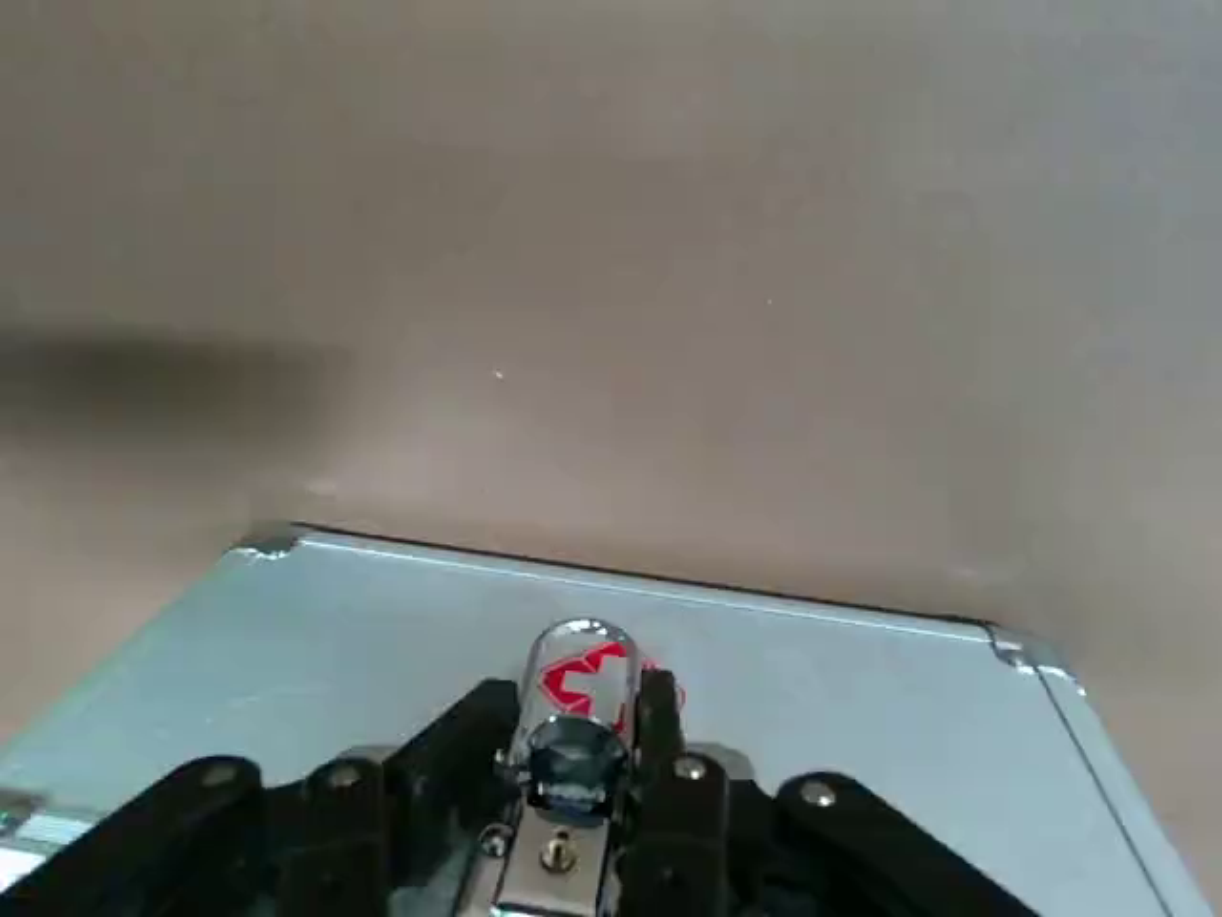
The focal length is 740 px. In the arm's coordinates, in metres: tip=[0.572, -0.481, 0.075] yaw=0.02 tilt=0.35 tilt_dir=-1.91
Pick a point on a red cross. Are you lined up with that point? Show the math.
Red cross: pixel (581, 682)
Spot straight below the gripper: (578, 696)
Offset right in the picture ~ 0.000 m
Offset up in the picture ~ 0.001 m
Picture right, in the arm's axes = (cos(yaw), sin(yaw)) = (cos(0.02), sin(0.02)) = (1.000, 0.020)
Picture up, in the arm's axes = (-sin(yaw), cos(yaw)) = (-0.020, 1.000)
Move = offset right * picture right + offset up * picture up = 0.000 * (1.000, 0.020) + 0.001 * (-0.020, 1.000) = (0.000, 0.001) m
Target = tip + move = (0.572, -0.481) + (0.000, 0.001) = (0.572, -0.480) m
Distance to move = sqrt(0.000**2 + 0.001**2) = 0.001 m
Lined up (within 0.02 m)? 0.001 < 0.02, so yes
